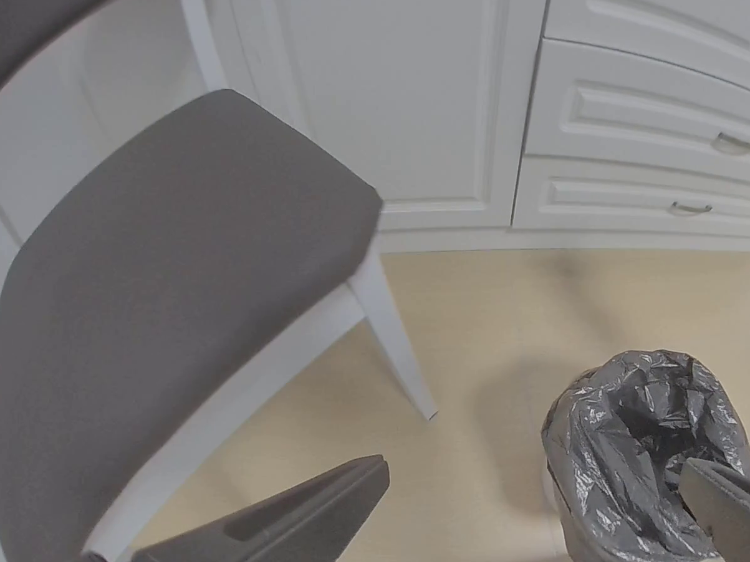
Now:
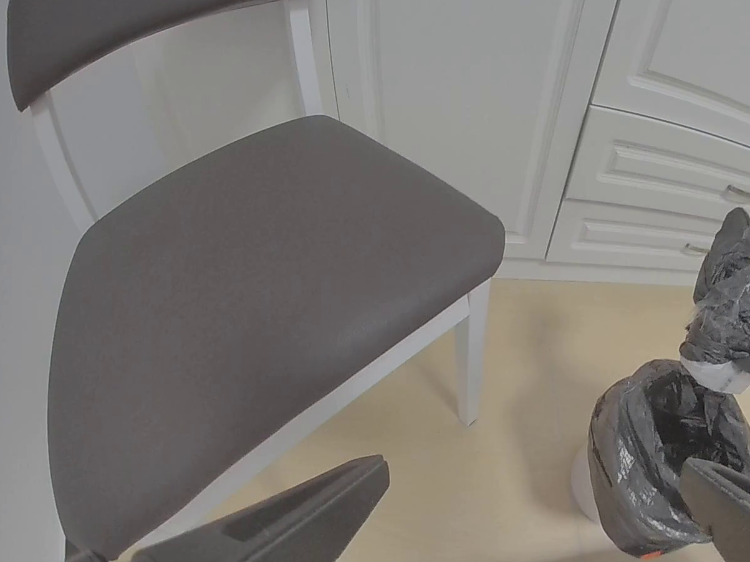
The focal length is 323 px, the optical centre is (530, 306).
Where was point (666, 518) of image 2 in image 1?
[633, 548]
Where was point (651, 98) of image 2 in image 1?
[619, 26]
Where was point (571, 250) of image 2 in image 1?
[539, 215]
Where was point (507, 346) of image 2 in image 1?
[470, 327]
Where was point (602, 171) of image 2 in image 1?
[566, 119]
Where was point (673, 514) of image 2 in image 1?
[641, 543]
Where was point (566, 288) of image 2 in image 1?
[539, 257]
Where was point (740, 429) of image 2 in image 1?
[731, 426]
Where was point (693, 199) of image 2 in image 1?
[678, 150]
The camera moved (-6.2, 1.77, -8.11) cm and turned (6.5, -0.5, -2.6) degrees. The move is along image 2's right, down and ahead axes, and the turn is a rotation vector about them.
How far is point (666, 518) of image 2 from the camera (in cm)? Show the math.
Match in image 1: (633, 548)
Lens distortion: too large to triangulate
Depth ≈ 29.5 cm
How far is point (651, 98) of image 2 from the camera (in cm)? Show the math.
Match in image 1: (619, 26)
Lens distortion: too large to triangulate
Depth ≈ 45.9 cm
